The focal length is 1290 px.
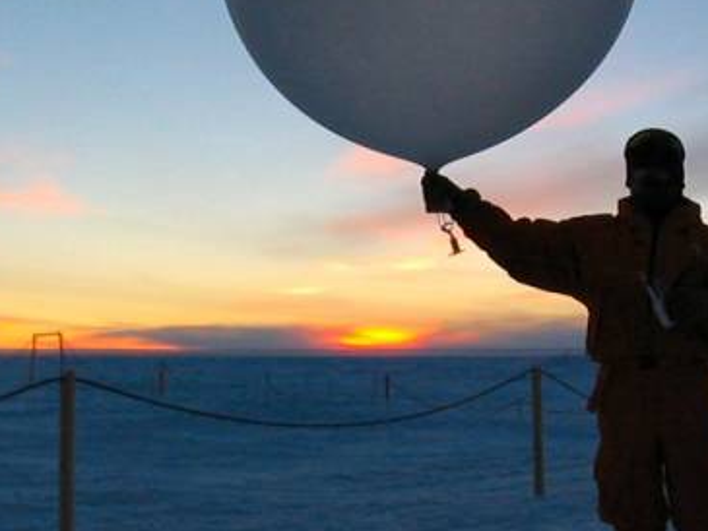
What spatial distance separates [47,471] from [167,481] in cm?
141

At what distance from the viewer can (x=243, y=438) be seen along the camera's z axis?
57.4ft

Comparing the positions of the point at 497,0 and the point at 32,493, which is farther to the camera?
the point at 32,493

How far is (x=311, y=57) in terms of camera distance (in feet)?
13.3

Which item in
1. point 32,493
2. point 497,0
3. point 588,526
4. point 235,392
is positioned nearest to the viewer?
point 497,0

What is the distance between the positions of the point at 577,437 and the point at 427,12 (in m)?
15.4

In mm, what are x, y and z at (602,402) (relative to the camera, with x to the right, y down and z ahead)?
(806, 442, 4192)

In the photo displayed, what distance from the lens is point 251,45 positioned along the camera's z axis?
169 inches

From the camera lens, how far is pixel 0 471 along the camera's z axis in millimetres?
12444

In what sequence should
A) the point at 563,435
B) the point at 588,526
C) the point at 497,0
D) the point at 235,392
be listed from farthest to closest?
the point at 235,392, the point at 563,435, the point at 588,526, the point at 497,0

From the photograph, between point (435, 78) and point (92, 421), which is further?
point (92, 421)

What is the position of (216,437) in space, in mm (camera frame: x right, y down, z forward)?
(-1884, 2348, 17889)

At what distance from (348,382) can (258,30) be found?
41787 mm

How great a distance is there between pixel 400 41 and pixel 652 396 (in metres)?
1.37

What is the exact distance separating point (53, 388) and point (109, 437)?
786 inches

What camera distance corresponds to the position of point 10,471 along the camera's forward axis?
40.8ft

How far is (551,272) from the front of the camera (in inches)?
166

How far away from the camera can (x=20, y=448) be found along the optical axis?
50.4 feet

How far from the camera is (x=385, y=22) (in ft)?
12.9

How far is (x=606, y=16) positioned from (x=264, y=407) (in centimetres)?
2392

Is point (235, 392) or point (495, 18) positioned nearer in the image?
point (495, 18)

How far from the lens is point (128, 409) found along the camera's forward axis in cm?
2432

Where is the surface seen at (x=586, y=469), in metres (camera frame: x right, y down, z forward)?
(2.27, 1.99, 12.63)
